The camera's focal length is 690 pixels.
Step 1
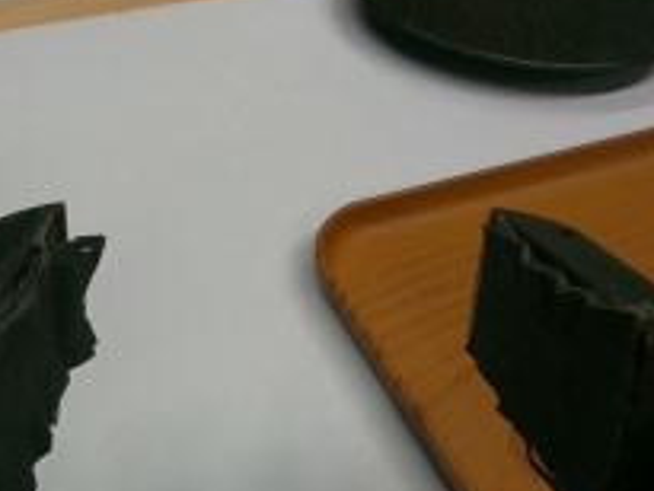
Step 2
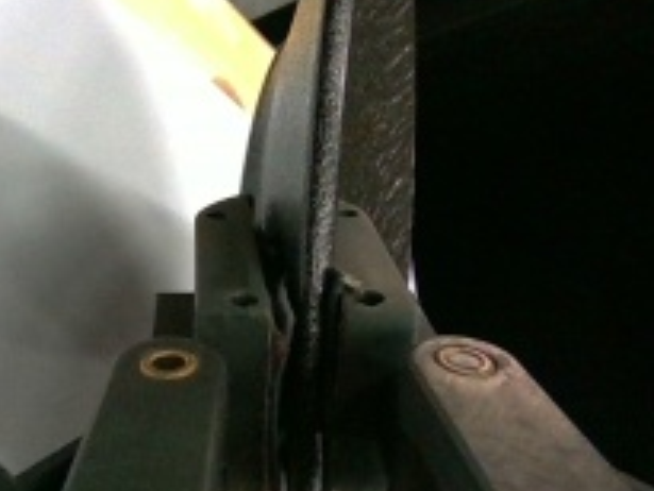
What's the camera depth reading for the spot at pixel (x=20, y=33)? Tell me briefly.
Estimated at 21.5 cm.

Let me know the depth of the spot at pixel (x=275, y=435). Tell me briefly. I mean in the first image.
About 22.9 cm from the camera.

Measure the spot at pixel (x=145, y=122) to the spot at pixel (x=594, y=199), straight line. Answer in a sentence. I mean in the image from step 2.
It comes to 99.2 cm.

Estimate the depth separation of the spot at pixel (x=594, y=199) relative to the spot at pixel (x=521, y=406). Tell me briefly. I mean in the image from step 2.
Close to 107.1 cm.

